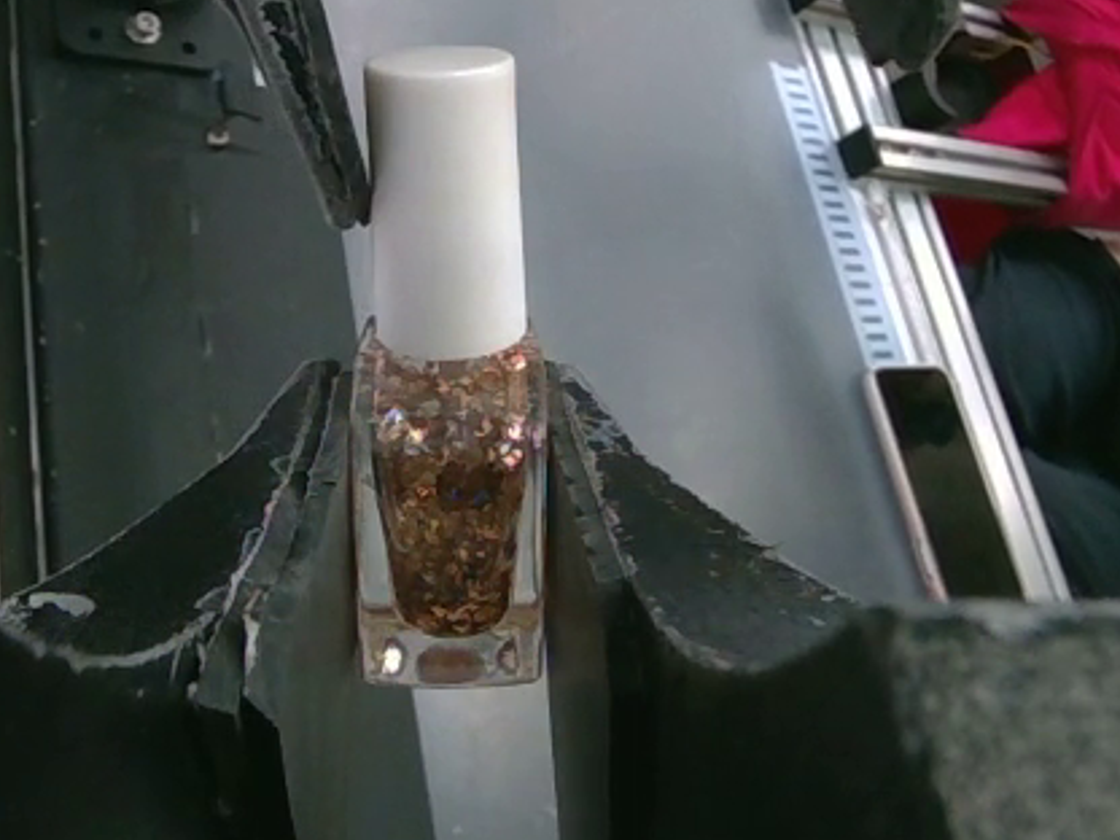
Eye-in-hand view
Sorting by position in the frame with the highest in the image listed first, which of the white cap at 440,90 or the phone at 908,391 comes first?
the white cap
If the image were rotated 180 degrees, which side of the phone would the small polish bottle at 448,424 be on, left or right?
right
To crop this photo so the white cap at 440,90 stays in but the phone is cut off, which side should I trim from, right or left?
right
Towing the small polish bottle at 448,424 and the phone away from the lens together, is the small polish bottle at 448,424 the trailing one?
yes
